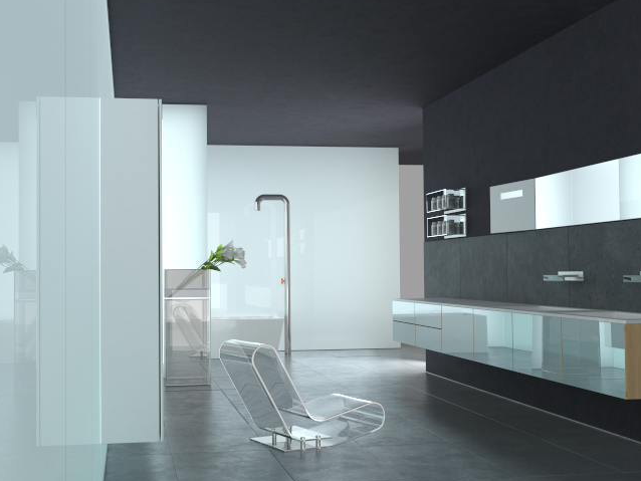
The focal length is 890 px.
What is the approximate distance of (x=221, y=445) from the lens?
739 cm

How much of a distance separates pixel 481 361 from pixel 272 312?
679 centimetres

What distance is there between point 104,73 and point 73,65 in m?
4.28

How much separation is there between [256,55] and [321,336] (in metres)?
7.82

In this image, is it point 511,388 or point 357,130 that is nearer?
point 511,388

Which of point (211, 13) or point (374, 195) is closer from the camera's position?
point (211, 13)

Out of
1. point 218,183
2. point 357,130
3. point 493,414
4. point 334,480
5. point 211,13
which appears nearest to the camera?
point 334,480

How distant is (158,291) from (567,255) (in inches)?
181

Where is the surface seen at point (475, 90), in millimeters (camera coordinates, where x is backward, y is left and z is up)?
(-11027, -1889, 1828)

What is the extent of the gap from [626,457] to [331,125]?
330 inches

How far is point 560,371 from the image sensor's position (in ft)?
24.1

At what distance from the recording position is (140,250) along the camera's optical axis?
5.68 meters

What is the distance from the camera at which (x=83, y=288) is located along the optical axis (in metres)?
3.53

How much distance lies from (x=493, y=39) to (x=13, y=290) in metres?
8.41

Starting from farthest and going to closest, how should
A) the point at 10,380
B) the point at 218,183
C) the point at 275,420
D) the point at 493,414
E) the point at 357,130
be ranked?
the point at 218,183 > the point at 357,130 > the point at 493,414 > the point at 275,420 > the point at 10,380

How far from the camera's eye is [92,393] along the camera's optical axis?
14.4 feet

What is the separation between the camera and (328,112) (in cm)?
1318

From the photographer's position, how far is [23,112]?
1.49m

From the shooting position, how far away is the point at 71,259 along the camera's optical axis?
2.78 meters

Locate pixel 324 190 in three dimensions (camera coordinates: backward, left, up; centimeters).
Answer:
(-1655, -6, 93)

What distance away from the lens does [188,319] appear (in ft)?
37.2

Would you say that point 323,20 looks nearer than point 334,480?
No

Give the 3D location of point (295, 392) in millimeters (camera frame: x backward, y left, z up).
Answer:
(-7171, 200, -1223)
